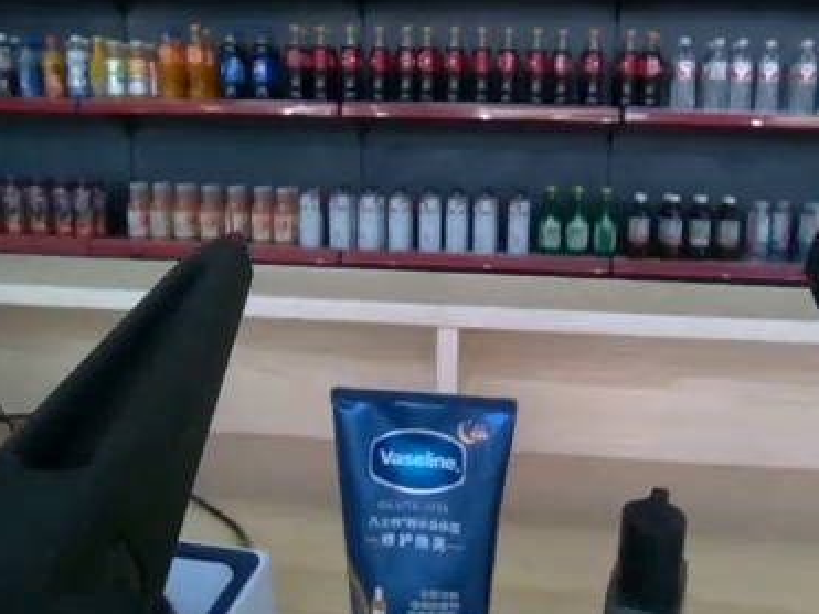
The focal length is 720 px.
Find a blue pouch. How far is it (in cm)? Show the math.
Location: (422, 440)
Edge pixels: (343, 516), (497, 516)
Apparent size = 497 - 343 = 154 px
Actual size ≈ 6.8 cm
Depth = focal length × actual size / apparent size = 720 × 6.8 / 154 = 31.8 cm
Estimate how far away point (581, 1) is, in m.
1.96
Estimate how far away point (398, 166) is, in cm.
220.0
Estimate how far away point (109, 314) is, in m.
0.73
